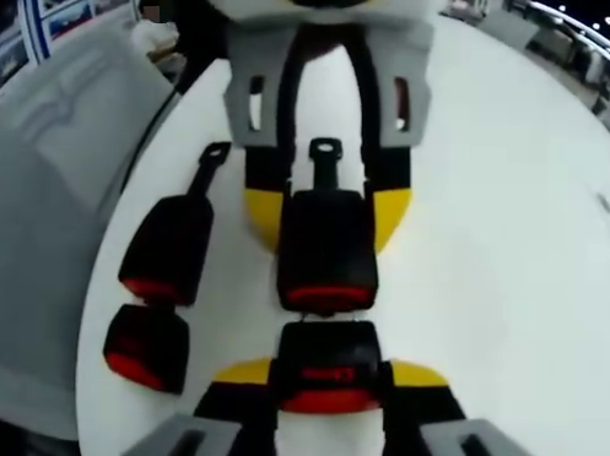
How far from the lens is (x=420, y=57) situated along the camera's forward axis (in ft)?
0.294

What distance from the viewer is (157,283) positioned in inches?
4.99

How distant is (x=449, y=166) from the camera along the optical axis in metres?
0.207

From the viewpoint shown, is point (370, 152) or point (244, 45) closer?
point (244, 45)

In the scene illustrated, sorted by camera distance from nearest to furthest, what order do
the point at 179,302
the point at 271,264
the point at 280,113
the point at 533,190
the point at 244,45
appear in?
the point at 244,45
the point at 280,113
the point at 179,302
the point at 271,264
the point at 533,190

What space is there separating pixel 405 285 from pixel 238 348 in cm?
10.7

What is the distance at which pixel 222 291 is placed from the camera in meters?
0.154

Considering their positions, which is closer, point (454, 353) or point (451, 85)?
point (454, 353)

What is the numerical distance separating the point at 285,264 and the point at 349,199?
0.058 meters

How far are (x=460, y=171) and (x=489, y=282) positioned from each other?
110mm

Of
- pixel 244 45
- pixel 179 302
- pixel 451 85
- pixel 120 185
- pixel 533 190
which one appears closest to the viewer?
pixel 244 45

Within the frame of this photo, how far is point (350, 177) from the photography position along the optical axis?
0.202 metres

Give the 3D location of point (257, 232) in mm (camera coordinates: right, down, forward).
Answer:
(-33, 3, 177)

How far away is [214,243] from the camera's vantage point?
175 mm

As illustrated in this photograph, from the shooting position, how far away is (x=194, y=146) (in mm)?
245

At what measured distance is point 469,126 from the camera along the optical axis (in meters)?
0.247

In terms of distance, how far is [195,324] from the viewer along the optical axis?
0.143 m

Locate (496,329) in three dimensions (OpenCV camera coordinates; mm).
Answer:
(123, 63, 124)

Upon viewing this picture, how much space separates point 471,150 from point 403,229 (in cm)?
14.2

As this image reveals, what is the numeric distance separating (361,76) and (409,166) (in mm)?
50

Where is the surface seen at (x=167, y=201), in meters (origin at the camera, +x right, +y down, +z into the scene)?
(-0.099, -0.021, 0.169)

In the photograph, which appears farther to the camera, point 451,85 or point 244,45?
point 451,85

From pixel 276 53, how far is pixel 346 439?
18.8 cm
